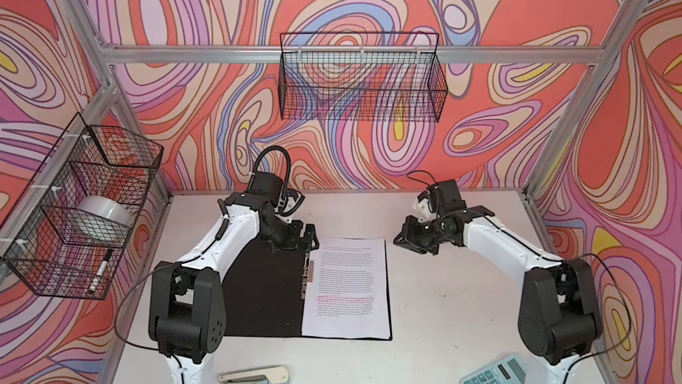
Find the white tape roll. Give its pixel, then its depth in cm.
(105, 206), 75.4 cm
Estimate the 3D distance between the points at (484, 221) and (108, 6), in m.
0.921
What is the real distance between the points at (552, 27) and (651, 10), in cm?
18.4
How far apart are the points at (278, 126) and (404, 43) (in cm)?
40.4
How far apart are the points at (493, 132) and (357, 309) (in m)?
0.660
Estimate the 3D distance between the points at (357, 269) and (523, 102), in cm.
64.7
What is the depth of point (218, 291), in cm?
54.7
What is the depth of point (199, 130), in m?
1.100
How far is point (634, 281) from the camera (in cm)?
84.8
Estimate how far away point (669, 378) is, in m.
0.760
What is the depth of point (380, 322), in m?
0.939
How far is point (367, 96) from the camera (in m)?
1.040
